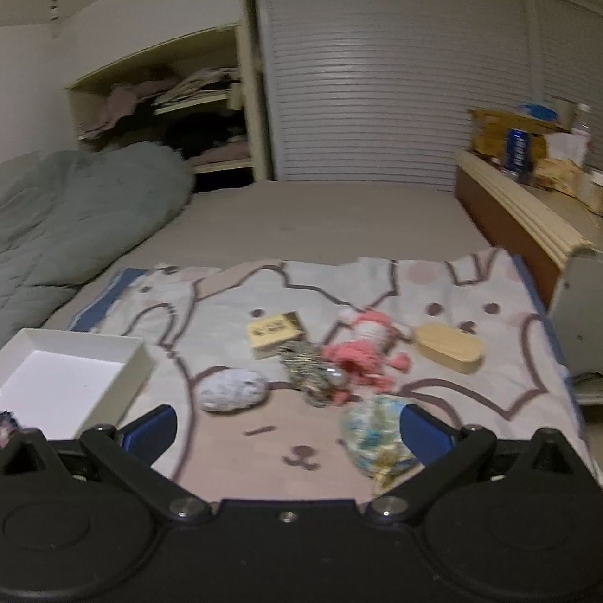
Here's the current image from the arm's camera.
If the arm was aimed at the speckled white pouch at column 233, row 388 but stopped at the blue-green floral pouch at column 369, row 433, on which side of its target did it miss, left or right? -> right
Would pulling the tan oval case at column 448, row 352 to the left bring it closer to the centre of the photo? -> yes
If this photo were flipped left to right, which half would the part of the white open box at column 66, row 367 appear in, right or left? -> right
